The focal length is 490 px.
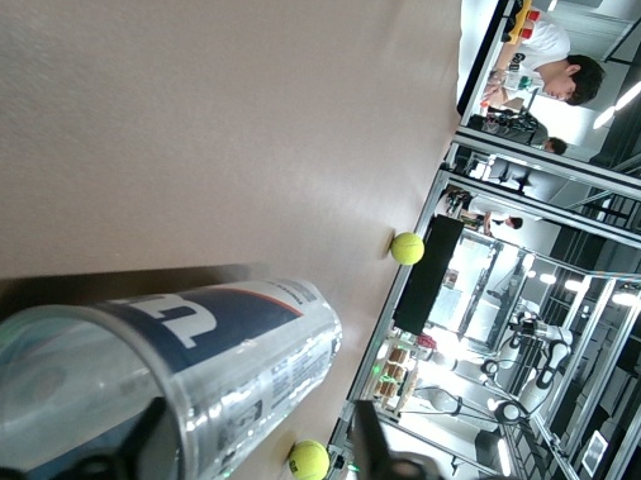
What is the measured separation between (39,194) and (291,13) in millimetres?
160

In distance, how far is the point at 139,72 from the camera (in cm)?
15.9

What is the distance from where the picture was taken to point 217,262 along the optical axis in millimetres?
268

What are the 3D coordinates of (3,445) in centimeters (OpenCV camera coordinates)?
(-9.6, 6.2, 14.0)

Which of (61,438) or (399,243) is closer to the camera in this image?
(61,438)

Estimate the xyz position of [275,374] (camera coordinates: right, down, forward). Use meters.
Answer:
(-0.018, 0.053, 0.190)

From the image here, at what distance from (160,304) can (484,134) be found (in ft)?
4.601

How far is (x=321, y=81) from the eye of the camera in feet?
1.040

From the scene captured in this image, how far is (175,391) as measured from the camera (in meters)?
0.131

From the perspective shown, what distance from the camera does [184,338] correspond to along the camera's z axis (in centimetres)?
15.0

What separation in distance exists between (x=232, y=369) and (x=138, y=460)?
4.8cm

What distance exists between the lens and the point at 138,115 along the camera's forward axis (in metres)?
0.166

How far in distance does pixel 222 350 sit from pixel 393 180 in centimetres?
61.1

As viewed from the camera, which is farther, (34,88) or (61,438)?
(61,438)

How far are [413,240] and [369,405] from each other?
0.893 m

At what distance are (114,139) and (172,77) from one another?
3.4 cm

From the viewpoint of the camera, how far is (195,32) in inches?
7.06

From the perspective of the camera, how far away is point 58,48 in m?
0.127

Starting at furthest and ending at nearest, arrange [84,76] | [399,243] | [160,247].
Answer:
[399,243]
[160,247]
[84,76]

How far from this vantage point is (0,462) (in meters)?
0.140

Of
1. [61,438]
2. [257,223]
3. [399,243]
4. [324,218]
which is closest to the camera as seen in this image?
[61,438]

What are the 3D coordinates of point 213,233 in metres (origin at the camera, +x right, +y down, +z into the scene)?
(-0.055, -0.003, 0.250)

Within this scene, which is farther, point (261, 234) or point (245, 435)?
point (261, 234)
